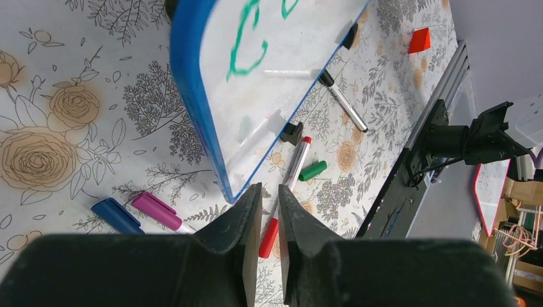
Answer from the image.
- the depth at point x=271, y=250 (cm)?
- 30.3 cm.
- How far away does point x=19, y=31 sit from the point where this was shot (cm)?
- 16.3 cm.
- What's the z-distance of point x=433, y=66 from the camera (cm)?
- 56.2 cm.
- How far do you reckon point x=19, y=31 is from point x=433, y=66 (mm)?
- 636 mm.
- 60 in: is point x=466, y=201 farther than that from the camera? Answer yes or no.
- No.
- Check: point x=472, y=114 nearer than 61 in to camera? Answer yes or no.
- Yes.
